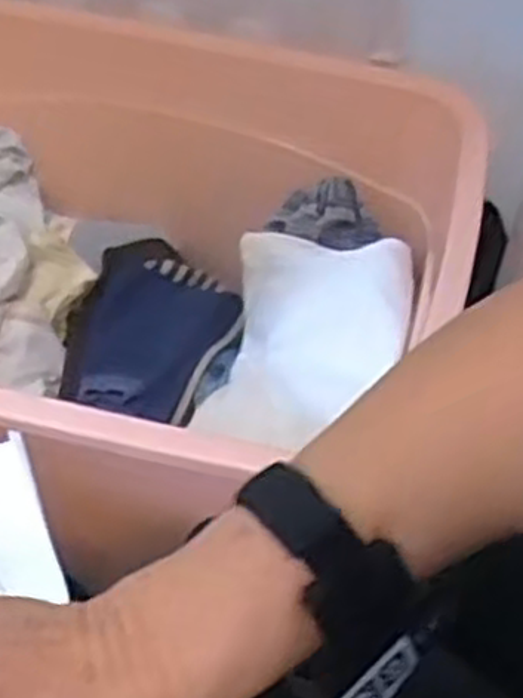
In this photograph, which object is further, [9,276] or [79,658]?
[9,276]

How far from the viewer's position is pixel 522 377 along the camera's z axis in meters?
0.338

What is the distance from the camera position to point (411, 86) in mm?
1091

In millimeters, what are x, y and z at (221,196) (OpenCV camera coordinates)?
(-50, -188, 1287)

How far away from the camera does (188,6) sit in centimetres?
126.5

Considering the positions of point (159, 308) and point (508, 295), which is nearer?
point (508, 295)

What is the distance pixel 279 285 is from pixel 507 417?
2.549ft

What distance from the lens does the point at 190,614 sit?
327 millimetres

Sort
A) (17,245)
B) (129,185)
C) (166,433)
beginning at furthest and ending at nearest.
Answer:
(129,185)
(17,245)
(166,433)

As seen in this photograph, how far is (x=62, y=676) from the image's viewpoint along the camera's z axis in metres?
0.314

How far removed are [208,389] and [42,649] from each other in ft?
2.599

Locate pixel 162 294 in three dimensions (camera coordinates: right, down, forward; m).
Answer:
(-0.117, -0.064, 1.215)

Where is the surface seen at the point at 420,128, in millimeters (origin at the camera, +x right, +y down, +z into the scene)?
(168, -233, 1107)

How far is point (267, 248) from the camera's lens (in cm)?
111.7

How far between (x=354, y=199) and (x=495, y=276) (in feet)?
1.117

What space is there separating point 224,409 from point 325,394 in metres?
0.103

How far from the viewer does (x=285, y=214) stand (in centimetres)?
115.4

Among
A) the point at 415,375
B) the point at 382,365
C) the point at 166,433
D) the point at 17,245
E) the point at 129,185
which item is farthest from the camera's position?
the point at 129,185

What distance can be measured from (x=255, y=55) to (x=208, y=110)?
0.092 meters

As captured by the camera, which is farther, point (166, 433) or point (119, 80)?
point (119, 80)

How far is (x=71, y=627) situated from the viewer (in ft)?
1.102

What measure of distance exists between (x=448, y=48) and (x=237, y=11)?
261 mm

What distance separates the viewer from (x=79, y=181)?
129.9cm
